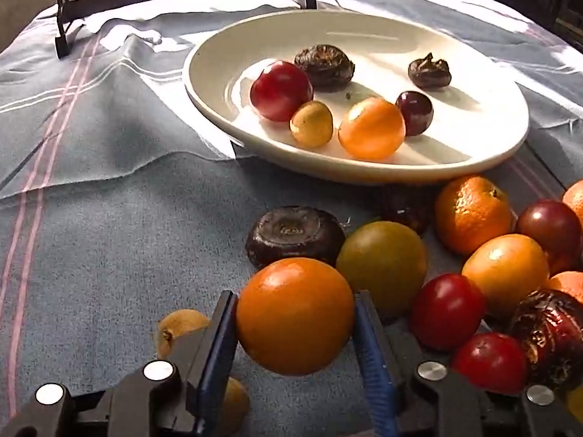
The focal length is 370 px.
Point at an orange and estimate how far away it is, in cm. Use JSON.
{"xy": [296, 308], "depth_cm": 10.2}
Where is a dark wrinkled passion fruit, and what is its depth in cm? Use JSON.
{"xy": [286, 232], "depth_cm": 15.9}
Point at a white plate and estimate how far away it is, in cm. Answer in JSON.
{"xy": [479, 127], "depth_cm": 24.2}
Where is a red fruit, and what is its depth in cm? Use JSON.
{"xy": [283, 87], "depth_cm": 21.7}
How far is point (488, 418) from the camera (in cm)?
6.2
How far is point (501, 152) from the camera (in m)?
0.179
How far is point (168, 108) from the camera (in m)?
0.259
